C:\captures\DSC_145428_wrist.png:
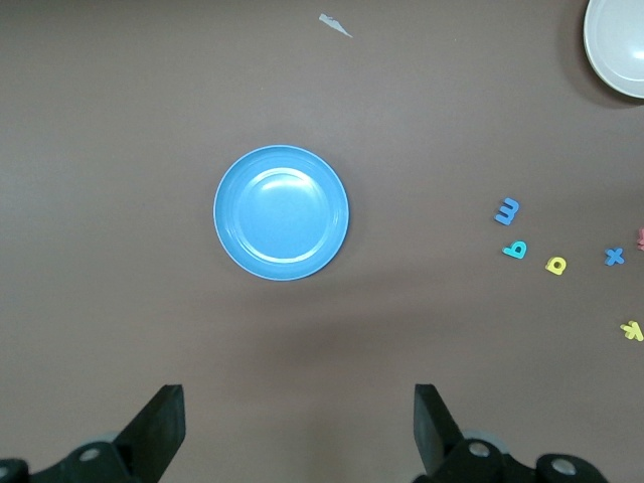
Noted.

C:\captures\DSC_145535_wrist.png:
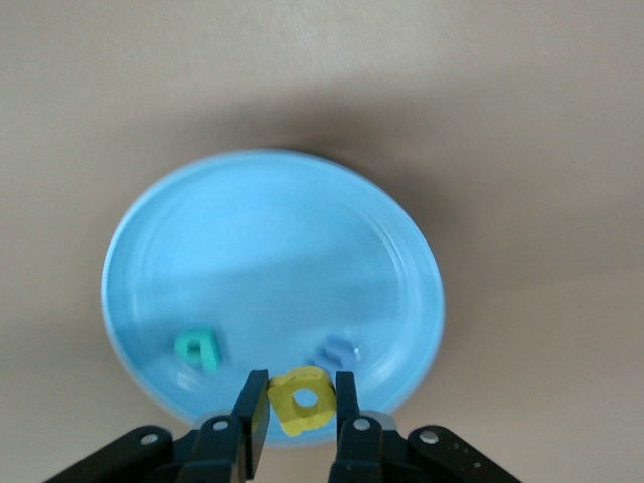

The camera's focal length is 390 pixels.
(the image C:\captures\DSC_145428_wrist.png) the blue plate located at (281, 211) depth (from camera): 59 cm
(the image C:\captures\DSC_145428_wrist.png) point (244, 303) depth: 61 cm
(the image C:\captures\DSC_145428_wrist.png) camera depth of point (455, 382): 62 cm
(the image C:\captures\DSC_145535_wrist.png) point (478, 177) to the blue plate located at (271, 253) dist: 12 cm
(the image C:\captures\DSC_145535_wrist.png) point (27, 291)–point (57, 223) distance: 5 cm
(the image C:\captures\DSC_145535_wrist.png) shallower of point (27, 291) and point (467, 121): Point (467, 121)
